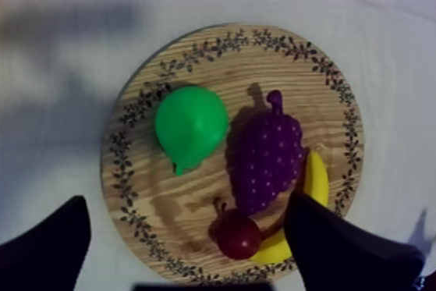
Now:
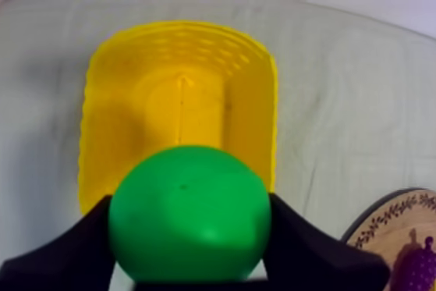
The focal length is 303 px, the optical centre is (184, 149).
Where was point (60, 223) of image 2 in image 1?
out of view
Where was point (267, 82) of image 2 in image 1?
out of view
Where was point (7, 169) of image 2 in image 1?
out of view
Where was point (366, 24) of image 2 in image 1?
out of view
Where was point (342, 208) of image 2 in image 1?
[115, 53]
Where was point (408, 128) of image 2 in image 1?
out of view
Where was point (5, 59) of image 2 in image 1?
out of view
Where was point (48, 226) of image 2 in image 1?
out of view
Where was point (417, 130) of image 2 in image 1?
out of view
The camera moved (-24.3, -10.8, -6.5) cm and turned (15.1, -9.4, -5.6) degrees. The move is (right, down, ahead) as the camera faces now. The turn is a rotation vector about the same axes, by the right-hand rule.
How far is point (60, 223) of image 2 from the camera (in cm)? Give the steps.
In image 1: out of view, so can't triangulate
Depth ≈ 41.1 cm
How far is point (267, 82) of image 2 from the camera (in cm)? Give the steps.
In image 1: out of view, so can't triangulate
Depth ≈ 29.5 cm
